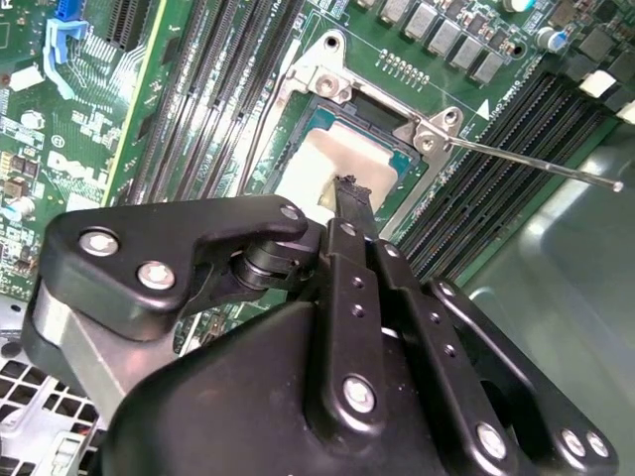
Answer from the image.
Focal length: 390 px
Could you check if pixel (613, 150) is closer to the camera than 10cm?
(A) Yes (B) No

B

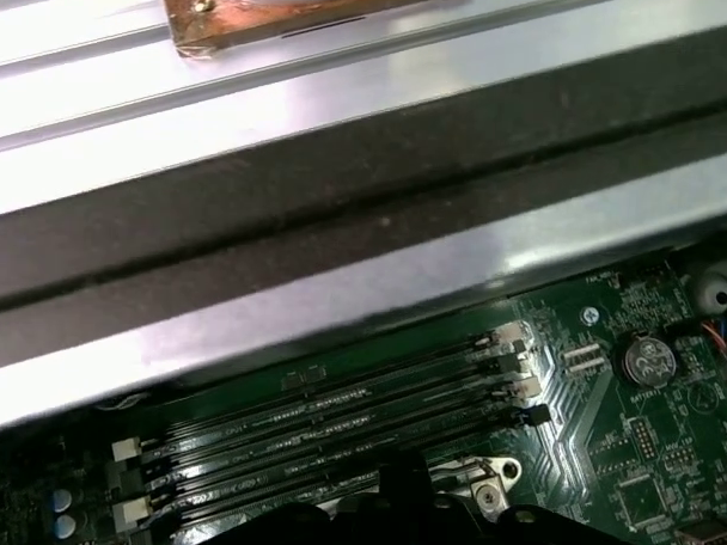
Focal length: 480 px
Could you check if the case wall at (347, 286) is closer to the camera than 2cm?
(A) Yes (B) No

B

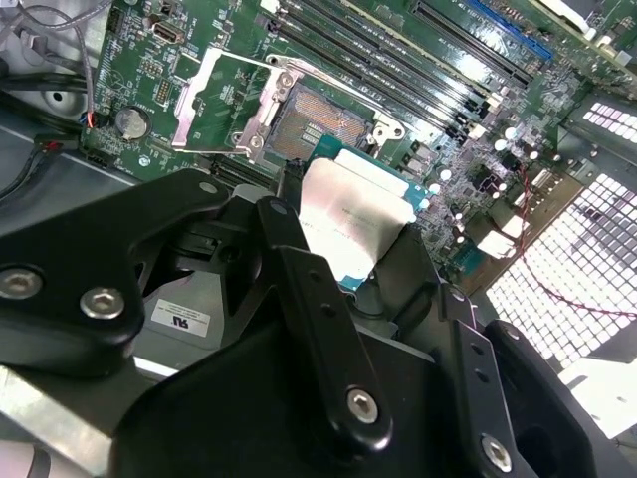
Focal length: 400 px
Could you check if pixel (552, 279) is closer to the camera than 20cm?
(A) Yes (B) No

B

